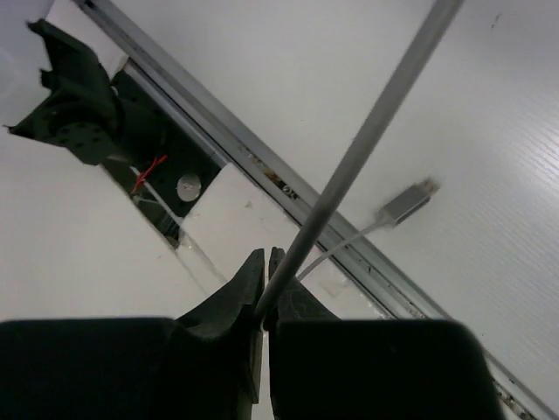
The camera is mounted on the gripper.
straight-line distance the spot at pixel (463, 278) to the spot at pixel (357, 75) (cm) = 18.6
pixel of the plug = (406, 201)
